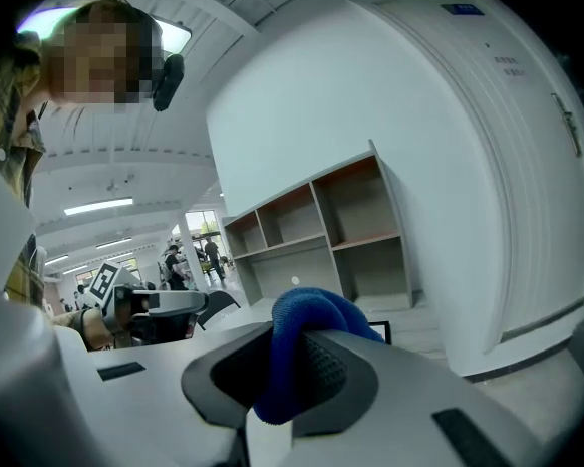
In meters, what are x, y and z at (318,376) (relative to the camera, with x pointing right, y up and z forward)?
(0.016, -0.082, 0.066)

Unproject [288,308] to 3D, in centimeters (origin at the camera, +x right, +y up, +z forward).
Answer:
(-0.2, -5.0, 9.3)

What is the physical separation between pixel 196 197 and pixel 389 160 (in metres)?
3.924

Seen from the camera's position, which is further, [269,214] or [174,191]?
[174,191]

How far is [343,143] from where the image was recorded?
1.975ft

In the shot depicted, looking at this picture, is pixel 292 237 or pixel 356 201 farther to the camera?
pixel 292 237

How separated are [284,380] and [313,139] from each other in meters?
0.813

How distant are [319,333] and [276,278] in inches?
34.22

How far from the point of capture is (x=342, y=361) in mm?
53

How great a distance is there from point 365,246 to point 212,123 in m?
1.437

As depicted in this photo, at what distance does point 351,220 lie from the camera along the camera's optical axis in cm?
63.8

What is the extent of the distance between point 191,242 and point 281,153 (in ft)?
11.968

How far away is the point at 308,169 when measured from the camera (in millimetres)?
705

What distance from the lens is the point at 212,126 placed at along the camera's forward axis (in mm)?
1024

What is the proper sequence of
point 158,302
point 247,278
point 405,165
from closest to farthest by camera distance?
point 158,302 → point 405,165 → point 247,278

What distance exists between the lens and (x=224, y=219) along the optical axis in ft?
2.954

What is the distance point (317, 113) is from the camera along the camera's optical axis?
2.066ft

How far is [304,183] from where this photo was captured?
586 mm

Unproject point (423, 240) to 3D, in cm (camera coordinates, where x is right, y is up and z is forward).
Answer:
(53.0, -2.0, 50.1)

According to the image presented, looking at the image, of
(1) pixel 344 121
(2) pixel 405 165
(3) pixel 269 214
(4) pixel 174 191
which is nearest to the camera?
(2) pixel 405 165

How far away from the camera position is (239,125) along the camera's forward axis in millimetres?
876

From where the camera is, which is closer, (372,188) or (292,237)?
(372,188)

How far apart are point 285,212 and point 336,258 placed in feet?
1.225
